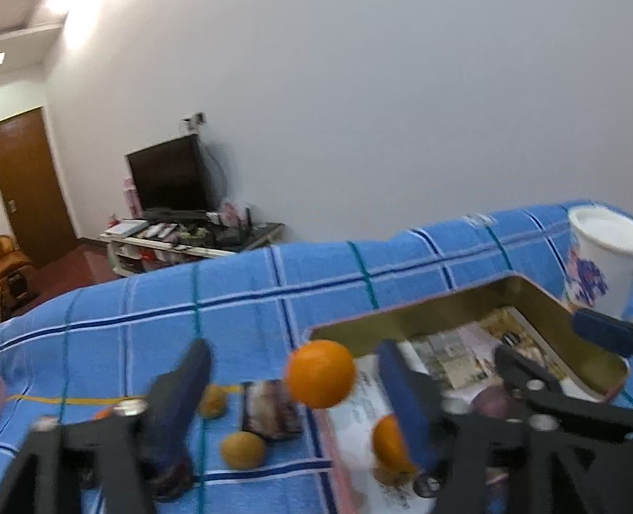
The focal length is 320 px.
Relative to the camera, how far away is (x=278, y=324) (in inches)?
10.41

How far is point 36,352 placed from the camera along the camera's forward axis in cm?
23.7

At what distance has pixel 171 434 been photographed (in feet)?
0.23

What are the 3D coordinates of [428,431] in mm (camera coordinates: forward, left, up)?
(76, -32, -49)

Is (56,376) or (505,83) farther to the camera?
(505,83)

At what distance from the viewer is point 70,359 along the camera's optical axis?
23.4cm

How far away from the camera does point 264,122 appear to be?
55.43 inches

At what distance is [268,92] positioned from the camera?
1321mm

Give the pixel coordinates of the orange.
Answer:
(320,374)

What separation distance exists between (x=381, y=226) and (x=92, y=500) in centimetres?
134.2

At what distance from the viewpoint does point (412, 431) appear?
84 millimetres

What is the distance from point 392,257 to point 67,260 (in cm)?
415.8

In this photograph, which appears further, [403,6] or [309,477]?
[403,6]

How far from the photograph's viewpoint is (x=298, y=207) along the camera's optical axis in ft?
5.00

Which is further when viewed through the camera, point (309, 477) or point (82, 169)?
point (82, 169)

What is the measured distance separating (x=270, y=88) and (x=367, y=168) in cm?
58.9

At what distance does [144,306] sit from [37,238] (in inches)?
169.65

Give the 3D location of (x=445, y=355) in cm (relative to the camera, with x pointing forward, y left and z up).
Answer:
(23.3, -10.6, -7.9)

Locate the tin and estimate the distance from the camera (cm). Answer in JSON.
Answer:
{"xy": [555, 304], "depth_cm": 19.8}
